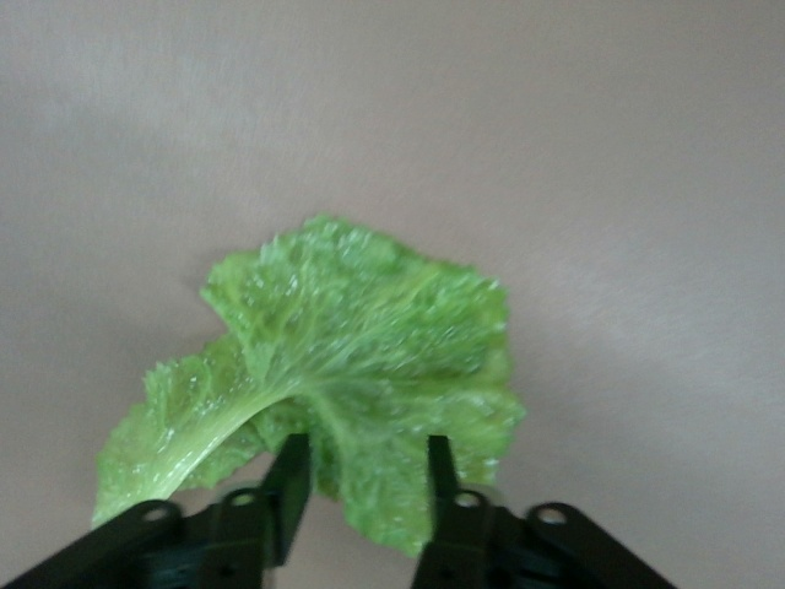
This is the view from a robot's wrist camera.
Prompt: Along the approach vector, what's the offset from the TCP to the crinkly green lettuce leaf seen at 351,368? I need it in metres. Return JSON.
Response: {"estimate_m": 0.014}

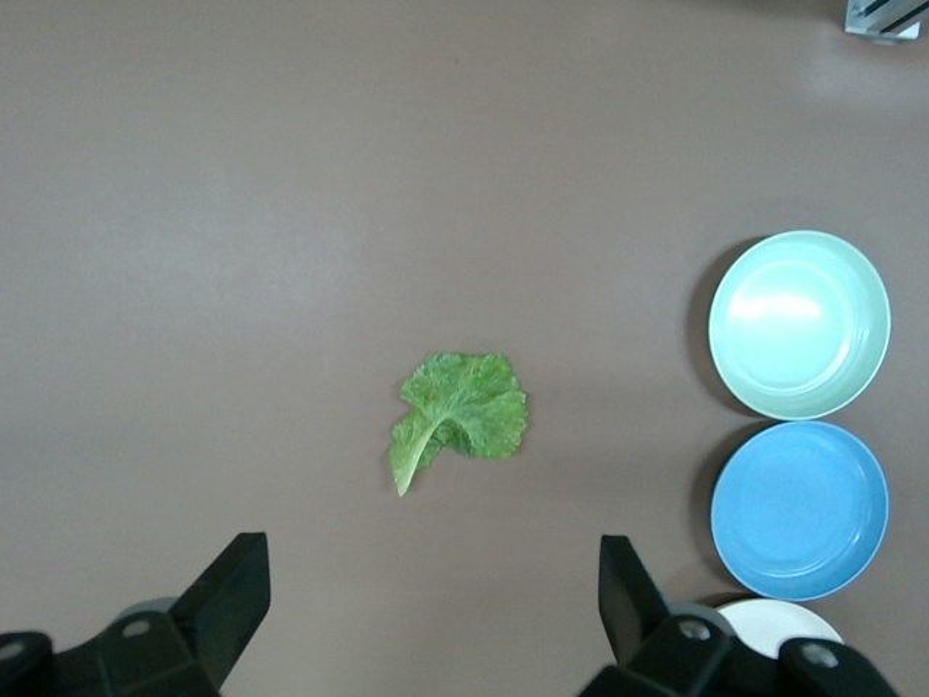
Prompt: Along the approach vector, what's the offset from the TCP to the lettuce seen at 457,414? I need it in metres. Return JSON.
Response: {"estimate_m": 0.414}

